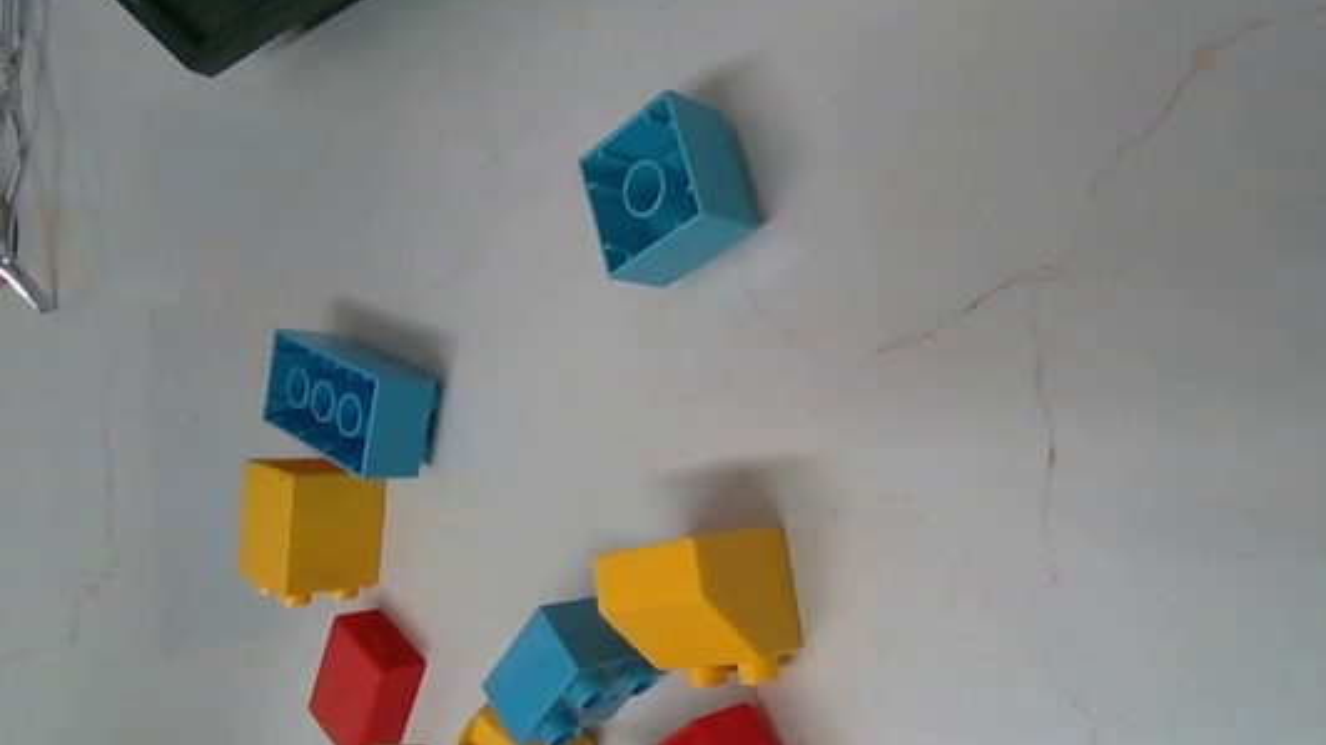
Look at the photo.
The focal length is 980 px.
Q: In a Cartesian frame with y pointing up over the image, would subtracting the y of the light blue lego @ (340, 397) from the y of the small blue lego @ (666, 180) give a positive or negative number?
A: positive
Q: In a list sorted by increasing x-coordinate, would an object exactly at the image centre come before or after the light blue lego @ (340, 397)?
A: after
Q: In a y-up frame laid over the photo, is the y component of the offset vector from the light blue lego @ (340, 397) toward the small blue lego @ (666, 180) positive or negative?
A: positive
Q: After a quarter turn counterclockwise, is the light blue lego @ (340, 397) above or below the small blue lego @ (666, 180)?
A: below
